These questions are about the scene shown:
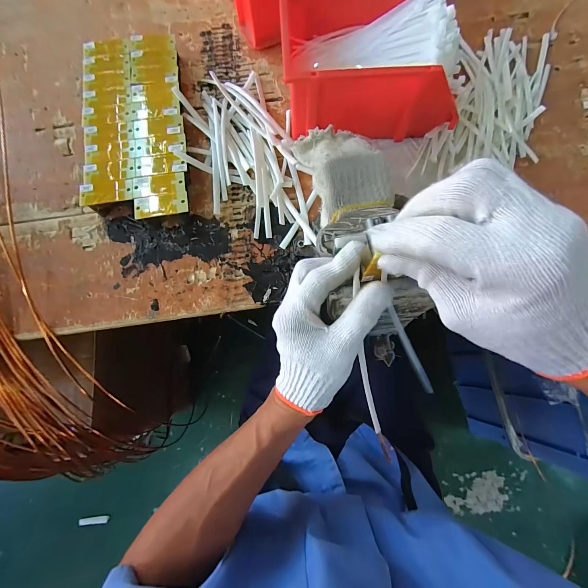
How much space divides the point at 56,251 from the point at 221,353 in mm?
783

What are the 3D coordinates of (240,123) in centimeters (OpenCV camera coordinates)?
(-8.6, -27.3, 45.9)

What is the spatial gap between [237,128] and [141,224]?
0.214 meters

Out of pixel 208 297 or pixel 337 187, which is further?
pixel 208 297

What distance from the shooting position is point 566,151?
0.460 meters

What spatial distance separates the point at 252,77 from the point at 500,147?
0.411m

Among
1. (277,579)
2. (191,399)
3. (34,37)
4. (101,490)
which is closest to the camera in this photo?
(277,579)

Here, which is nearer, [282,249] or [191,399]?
[282,249]

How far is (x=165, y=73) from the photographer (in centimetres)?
44.6

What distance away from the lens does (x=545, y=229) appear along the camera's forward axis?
0.139 meters

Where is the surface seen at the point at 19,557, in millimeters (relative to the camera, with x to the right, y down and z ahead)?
(-1030, 990, 1080)

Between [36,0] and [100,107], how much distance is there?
1.157 feet

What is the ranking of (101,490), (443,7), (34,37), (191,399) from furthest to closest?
(101,490), (191,399), (34,37), (443,7)

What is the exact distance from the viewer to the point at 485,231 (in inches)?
5.84

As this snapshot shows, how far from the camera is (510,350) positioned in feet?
0.572

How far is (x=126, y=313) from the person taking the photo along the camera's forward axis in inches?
15.47

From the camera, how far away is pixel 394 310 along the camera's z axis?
0.879ft

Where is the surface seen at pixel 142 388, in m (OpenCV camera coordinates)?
(-0.426, 0.264, 0.808)

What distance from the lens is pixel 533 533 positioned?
1021 mm

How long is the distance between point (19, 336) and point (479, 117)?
2.416 feet

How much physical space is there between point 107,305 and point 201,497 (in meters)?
0.274

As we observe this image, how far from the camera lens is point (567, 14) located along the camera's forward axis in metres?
0.539

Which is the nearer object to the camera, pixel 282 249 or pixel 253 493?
pixel 253 493
